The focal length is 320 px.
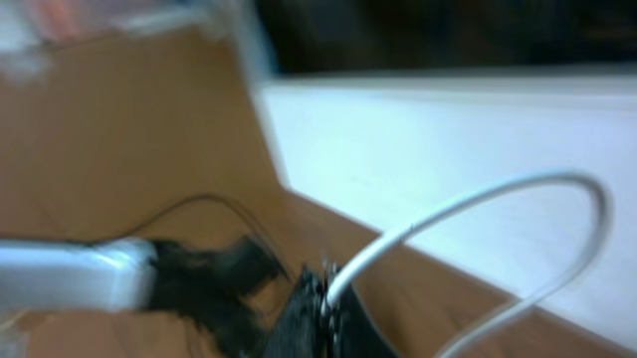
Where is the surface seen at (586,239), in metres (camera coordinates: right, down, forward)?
(0.374, 0.085, 0.440)

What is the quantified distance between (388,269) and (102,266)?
543 millimetres

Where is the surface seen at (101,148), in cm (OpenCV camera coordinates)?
(-54.7, -7.4, 81.6)

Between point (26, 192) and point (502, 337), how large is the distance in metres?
1.03

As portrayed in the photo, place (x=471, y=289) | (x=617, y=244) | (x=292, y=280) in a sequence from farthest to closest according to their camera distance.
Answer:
1. (x=292, y=280)
2. (x=471, y=289)
3. (x=617, y=244)

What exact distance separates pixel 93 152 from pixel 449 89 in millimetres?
833

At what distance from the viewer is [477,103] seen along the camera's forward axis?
485mm

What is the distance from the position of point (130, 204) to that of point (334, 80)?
2.112 ft

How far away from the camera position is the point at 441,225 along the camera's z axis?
2.110 feet

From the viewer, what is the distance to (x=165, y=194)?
932 millimetres

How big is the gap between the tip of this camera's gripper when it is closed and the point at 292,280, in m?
0.68

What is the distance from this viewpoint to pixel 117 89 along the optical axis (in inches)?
32.03

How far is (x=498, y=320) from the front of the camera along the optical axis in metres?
0.54

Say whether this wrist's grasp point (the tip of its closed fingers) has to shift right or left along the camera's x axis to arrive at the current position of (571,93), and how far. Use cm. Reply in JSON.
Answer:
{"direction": "right", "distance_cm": 31.3}

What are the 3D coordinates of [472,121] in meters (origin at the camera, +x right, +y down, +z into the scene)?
(0.244, -0.087, 0.502)

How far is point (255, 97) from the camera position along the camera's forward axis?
3.408 ft

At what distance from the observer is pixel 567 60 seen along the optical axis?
0.41 m

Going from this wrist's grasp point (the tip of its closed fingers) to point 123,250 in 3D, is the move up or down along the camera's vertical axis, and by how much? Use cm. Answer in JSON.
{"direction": "down", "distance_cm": 4.3}

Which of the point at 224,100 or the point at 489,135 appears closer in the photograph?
the point at 489,135

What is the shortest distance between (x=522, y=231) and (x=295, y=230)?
56.3 cm

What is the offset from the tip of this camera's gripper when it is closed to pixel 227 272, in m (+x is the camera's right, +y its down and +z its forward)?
(-0.109, 0.083, 0.304)

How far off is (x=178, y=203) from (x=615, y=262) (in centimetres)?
96.9

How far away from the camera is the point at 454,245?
2.095ft

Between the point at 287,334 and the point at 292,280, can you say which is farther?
the point at 292,280

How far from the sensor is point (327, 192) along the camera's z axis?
0.94 m

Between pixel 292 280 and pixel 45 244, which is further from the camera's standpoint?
pixel 292 280

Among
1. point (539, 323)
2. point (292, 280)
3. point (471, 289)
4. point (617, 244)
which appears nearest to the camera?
point (617, 244)
